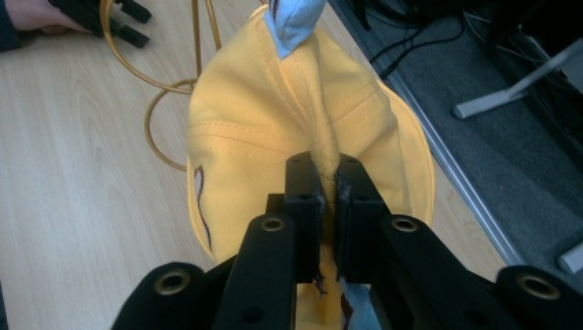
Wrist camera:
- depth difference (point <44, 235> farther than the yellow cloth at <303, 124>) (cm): 23
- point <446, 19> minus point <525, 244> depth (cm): 47
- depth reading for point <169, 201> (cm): 39
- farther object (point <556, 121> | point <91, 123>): point <556, 121>
